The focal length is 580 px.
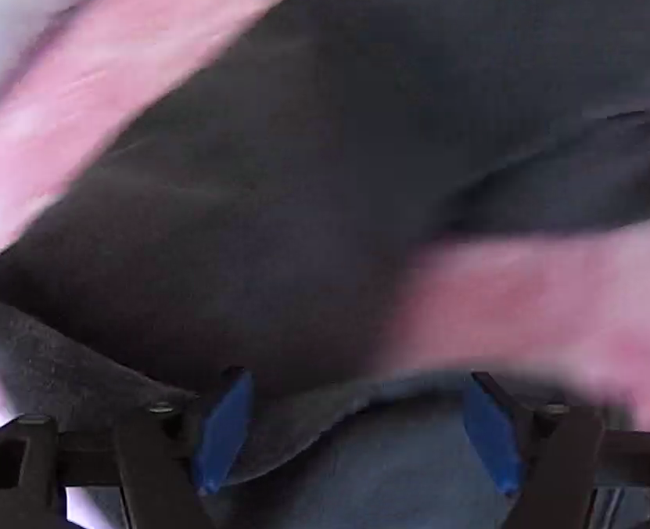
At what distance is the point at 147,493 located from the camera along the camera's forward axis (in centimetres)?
7.5

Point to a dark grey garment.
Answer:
[370, 80]

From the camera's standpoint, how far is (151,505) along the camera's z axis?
72 mm

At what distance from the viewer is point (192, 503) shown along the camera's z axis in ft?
0.242

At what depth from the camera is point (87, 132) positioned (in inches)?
14.90

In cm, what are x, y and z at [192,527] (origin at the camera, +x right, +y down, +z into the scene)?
(-1.7, 3.3, 6.7)

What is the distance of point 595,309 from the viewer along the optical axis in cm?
24.6

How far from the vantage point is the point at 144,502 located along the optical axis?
7.2 centimetres

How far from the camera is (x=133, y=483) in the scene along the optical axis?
0.256 feet

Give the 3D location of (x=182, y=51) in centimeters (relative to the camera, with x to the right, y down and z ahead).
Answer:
(-10.4, -15.2, 39.2)

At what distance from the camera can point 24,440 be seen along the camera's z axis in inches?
3.49
